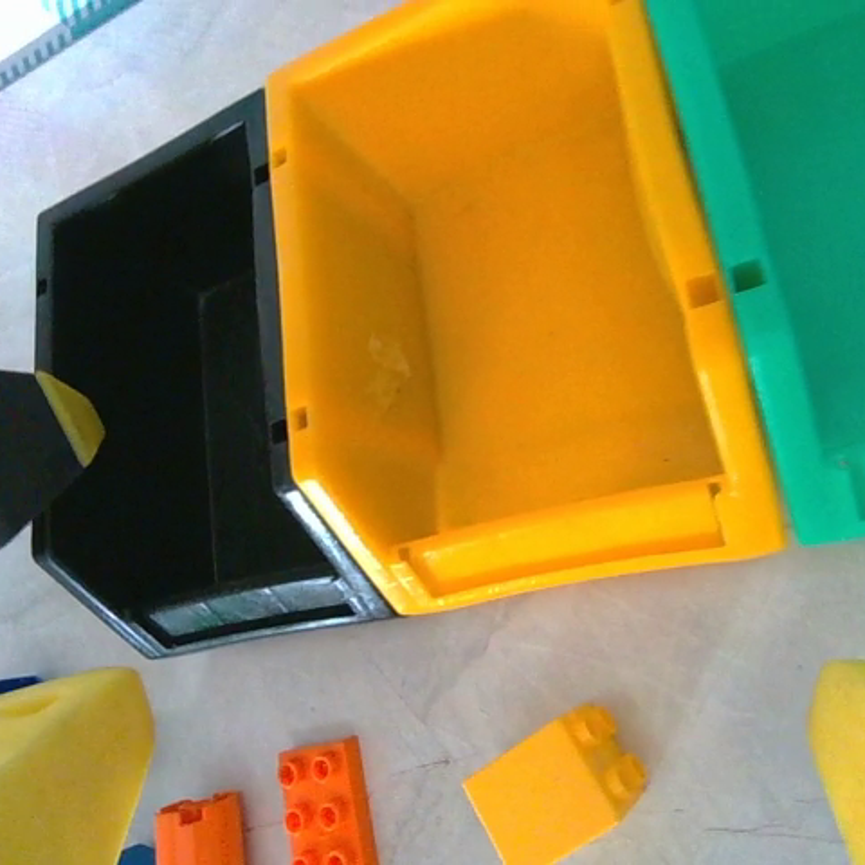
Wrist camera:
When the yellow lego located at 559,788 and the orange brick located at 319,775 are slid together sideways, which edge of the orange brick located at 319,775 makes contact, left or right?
right
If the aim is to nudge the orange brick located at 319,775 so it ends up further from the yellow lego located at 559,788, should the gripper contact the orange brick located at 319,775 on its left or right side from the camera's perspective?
right
